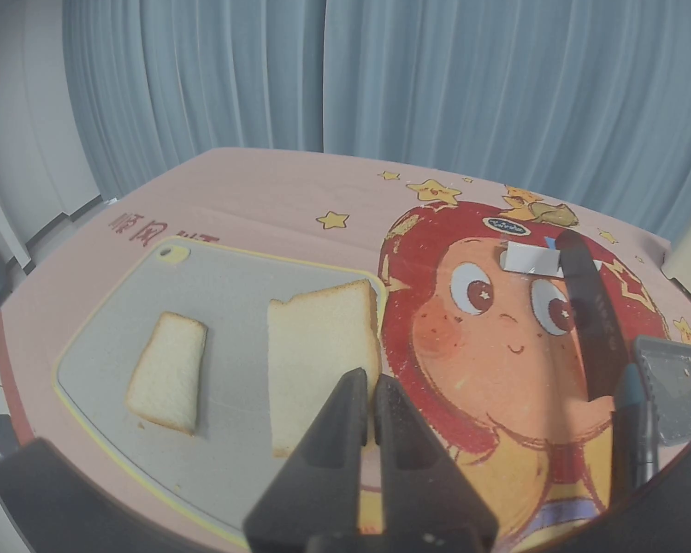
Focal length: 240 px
Give the depth of the spot at pixel (557, 357) relative to the camera.
(1) 44.5 cm (2) 24.8 cm (3) 13.8 cm
=> 3
Of the spot at pixel (416, 386) and the spot at pixel (431, 70), which lies nearer to the camera?
(1) the spot at pixel (416, 386) (2) the spot at pixel (431, 70)
=> 1
Where along the depth axis is the spot at pixel (392, 171), counting from the camera?
(1) 12.9 cm (2) 22.0 cm (3) 37.5 cm (4) 64.0 cm
=> 3
what depth is the spot at pixel (242, 47) at
(1) 71.8 cm (2) 426.6 cm (3) 130.0 cm (4) 235.5 cm
=> 1
Looking at this photo, what's the depth of the spot at pixel (428, 181)?
(1) 16.0 cm (2) 35.2 cm
=> 2
